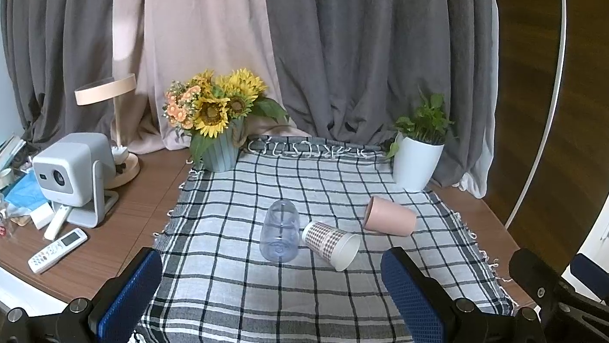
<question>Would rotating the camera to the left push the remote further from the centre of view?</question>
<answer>no</answer>
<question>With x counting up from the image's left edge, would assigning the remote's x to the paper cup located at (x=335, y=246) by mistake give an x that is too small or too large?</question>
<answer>too small</answer>
